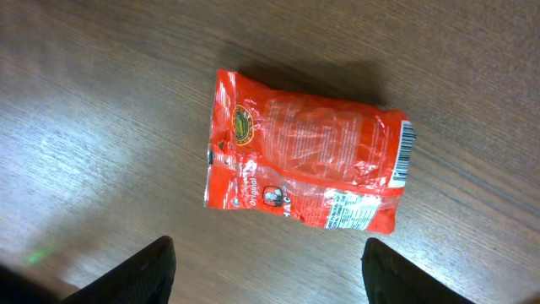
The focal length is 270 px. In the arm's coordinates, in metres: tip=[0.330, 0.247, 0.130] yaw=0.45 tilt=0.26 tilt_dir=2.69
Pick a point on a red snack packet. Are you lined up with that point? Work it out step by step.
Red snack packet: at (310, 152)
Where the gripper would land: (290, 173)
Offset right in the image: about 0.012 m
Offset up in the image: about 0.016 m
Image right, in the arm's axes = (cos(yaw), sin(yaw)) = (cos(0.45), sin(0.45)) = (0.900, 0.435)
Image up, in the arm's axes = (-sin(yaw), cos(yaw)) = (-0.435, 0.900)
Move = offset right * image right + offset up * image up = 0.012 * (0.900, 0.435) + 0.016 * (-0.435, 0.900) = (0.004, 0.020) m
New position = tip + move = (0.330, 0.247) + (0.004, 0.020) = (0.334, 0.267) m
Length of the move = sqrt(0.004^2 + 0.020^2) = 0.02040 m
Lined up (within 0.02 m)? 0.02040 >= 0.02, so no
